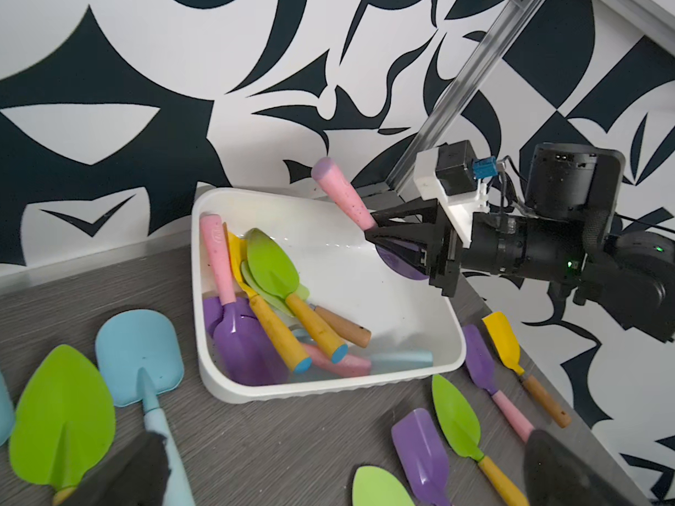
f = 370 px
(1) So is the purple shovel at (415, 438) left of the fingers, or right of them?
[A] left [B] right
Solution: [B]
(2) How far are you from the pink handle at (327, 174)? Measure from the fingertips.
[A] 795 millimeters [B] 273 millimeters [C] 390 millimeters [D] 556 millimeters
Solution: [B]
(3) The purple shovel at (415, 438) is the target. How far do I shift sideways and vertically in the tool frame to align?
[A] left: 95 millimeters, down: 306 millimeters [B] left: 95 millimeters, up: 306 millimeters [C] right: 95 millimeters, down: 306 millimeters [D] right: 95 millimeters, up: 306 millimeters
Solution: [C]
